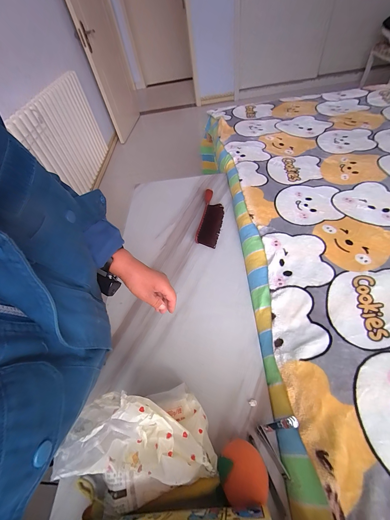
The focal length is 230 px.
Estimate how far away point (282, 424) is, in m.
0.397
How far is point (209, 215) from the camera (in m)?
0.750
